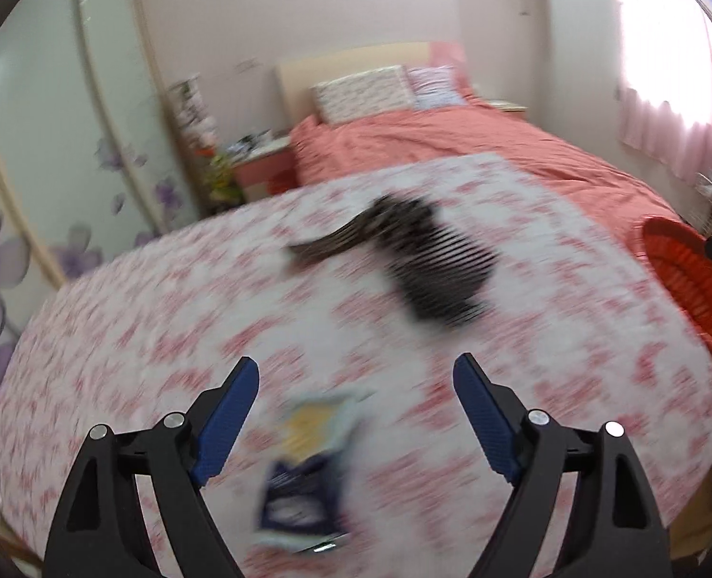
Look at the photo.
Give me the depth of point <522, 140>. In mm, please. It's roughly 1201 mm from the lens.
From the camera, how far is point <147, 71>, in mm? Close to 1235 mm.
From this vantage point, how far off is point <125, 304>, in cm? 33.8 cm.
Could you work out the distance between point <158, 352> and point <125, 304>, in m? approx 0.157 m
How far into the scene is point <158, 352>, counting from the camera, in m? Roughly 0.260 m.
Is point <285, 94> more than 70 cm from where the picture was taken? yes
